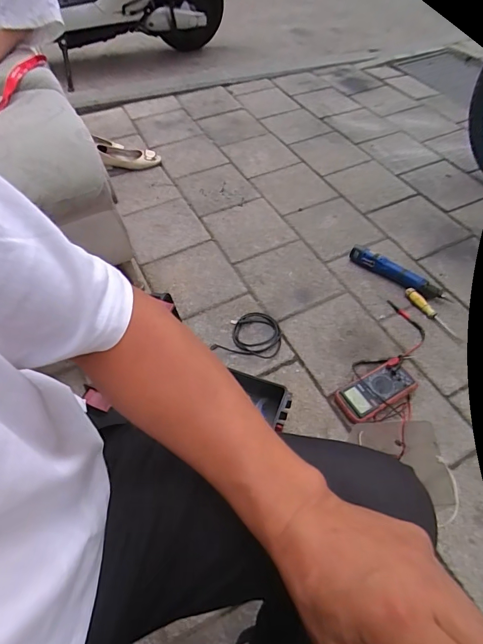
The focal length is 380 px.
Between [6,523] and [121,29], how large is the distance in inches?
87.40

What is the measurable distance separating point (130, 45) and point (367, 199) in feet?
5.04

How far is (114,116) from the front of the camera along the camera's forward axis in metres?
1.65

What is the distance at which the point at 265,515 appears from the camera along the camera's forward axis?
260mm

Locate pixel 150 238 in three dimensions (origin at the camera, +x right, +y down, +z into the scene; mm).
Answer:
(-291, -267, 1207)

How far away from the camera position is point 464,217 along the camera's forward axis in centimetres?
124.7

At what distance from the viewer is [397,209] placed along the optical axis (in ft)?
4.20

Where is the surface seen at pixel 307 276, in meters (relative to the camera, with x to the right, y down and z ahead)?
(0.194, -0.134, 1.112)

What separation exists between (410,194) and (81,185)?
1081mm

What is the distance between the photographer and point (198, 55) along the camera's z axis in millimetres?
2070

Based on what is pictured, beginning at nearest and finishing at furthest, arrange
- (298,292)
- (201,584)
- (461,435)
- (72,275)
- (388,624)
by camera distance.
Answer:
(388,624) → (72,275) → (201,584) → (461,435) → (298,292)

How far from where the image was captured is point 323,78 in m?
1.96

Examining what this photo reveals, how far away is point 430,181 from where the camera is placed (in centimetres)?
137.6

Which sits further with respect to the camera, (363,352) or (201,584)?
(363,352)

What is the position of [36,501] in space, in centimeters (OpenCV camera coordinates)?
(-12.4, 10.8, 22.8)

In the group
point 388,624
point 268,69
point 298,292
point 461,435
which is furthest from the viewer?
point 268,69

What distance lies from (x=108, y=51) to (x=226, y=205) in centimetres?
124.2

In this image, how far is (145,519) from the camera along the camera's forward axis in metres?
0.33

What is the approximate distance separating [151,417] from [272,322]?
75.4 centimetres

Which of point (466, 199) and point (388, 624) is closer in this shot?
point (388, 624)

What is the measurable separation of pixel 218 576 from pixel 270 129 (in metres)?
1.66

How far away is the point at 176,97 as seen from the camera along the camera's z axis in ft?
5.79

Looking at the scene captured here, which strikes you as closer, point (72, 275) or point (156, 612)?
point (72, 275)
